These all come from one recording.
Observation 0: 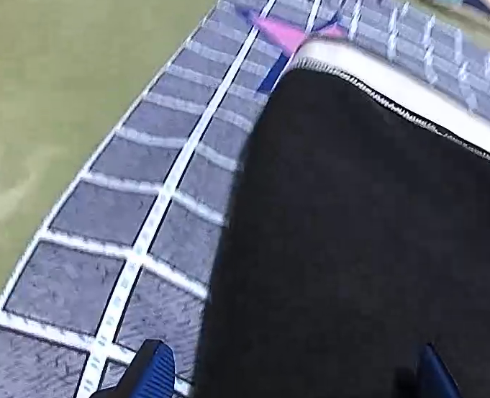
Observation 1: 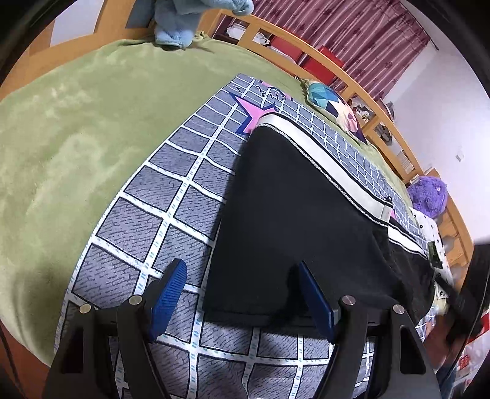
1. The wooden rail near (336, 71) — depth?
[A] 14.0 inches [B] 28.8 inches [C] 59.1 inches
B
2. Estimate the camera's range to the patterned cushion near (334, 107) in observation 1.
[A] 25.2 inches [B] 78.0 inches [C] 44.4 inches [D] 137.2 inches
A
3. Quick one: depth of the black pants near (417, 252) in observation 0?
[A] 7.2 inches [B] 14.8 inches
A
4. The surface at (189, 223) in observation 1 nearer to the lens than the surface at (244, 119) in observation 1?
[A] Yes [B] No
A
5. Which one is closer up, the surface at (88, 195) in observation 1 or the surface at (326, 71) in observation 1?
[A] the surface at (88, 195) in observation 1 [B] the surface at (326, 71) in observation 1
A
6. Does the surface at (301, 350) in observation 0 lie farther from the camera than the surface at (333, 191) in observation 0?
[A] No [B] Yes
A
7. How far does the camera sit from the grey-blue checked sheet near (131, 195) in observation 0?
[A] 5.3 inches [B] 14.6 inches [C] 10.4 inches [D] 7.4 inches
D
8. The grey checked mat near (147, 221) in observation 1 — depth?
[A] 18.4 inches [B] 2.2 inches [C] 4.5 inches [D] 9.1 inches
C
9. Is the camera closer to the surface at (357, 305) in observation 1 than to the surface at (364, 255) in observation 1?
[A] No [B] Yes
B
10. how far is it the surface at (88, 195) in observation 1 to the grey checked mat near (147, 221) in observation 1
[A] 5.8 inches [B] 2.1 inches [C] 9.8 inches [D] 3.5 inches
B
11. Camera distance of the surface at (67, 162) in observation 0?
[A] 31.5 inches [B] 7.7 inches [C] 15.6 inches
B
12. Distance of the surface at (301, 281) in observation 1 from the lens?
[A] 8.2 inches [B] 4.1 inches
B
